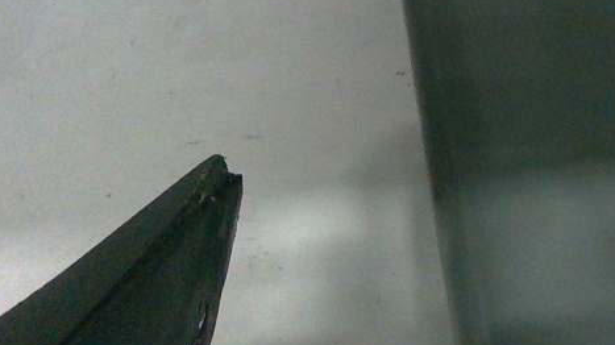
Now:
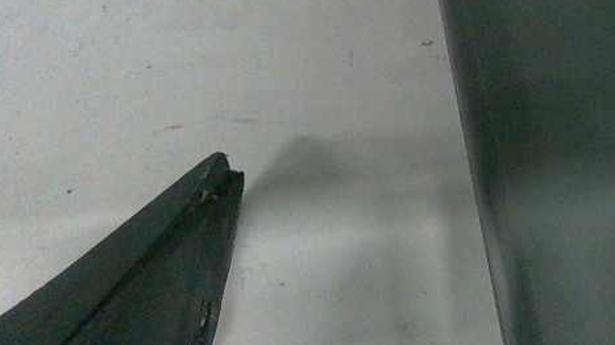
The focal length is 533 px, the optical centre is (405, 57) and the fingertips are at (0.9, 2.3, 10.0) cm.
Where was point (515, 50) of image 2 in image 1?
[473, 81]
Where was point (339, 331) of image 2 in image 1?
[326, 306]
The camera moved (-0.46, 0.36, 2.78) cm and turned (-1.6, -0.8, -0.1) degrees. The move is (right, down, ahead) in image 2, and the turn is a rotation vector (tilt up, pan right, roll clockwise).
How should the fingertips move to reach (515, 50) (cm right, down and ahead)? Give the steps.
Same point in image 1: (473, 81)
Lens distortion: small
Corrected for the turn = (473, 81) rotated by (1.6, 0.8, 0.1) degrees = (480, 66)
Disparity in x = 480 - 515 = -35 px
Pixels from centre = 480 - 405 = 75 px
Depth = (focal length * move right - pixels from centre * move ahead) / disparity = (533 * (-0.46) - 75 * 2.78) / (-35) = (-245.18 - 208.5) / (-35) = -453.68 / (-35) = 13.0 cm
Right of the camera = (x - centre x) * depth / focal length = (515 - 405) * 13.0 / 533 = 2.7 cm
Down from the camera = (y - centre y) * depth / focal length = (50 - 57) * 13.0 / 533 = -0.2 cm
Offset = (right, down, depth) - fingertips = (2.7, -0.2, 13.0) - (0.9, 2.3, 10.0) = (1.8, -2.5, 3.0) cm
Is that point where the fingertips would close? no
